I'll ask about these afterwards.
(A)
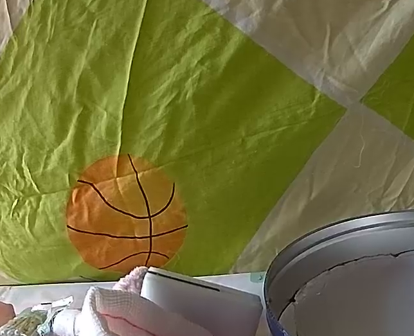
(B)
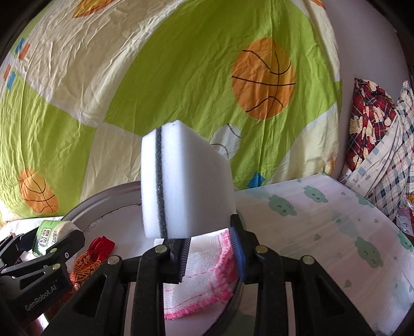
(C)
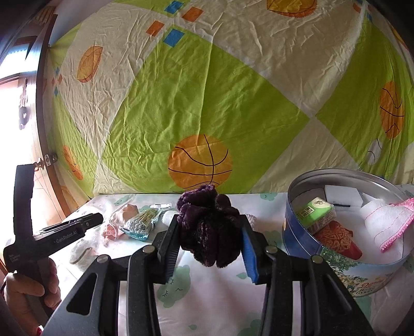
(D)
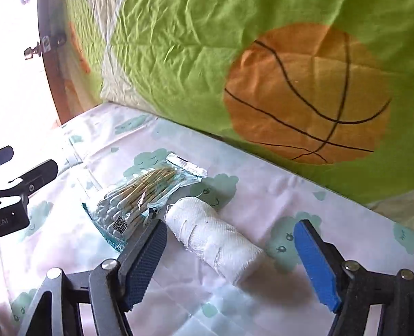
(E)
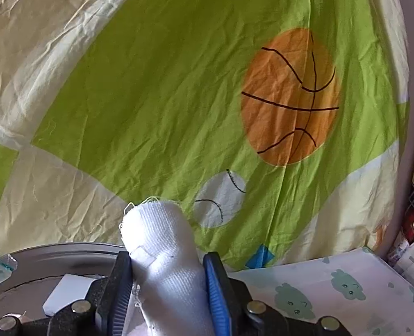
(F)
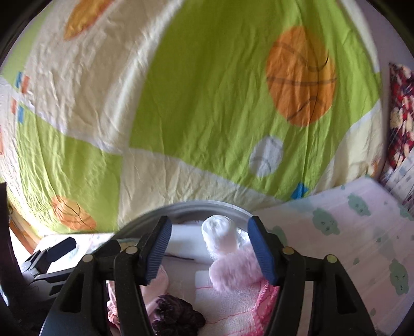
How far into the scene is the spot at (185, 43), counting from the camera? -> Approx. 147 millimeters.
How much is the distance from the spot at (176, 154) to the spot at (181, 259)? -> Approx. 163 millimeters.
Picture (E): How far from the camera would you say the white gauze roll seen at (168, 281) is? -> Approx. 100 millimeters.
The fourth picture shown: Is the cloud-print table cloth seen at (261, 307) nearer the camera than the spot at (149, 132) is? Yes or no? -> Yes.
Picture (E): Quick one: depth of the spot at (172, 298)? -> Approx. 96 millimeters.
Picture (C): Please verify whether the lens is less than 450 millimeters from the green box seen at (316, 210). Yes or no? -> Yes.
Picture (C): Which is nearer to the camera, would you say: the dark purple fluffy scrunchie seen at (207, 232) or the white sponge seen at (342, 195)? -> The dark purple fluffy scrunchie.
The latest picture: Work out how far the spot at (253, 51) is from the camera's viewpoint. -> Approx. 162 millimeters.
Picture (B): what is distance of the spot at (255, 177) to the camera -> Approx. 327 millimeters.
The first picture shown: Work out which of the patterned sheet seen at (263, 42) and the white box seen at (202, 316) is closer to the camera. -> The white box.
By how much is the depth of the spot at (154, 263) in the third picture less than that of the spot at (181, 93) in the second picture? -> 163 millimeters.
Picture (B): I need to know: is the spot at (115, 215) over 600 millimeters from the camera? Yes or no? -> No.
